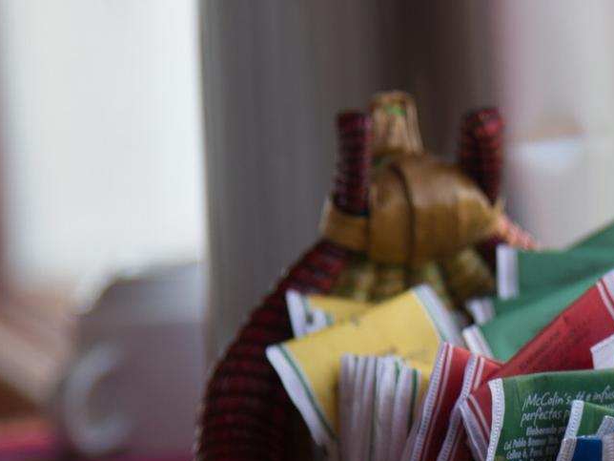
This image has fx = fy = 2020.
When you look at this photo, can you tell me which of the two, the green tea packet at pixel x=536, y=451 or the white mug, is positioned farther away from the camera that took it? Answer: The white mug.
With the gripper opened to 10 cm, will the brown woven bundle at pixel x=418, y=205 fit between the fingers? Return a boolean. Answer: True
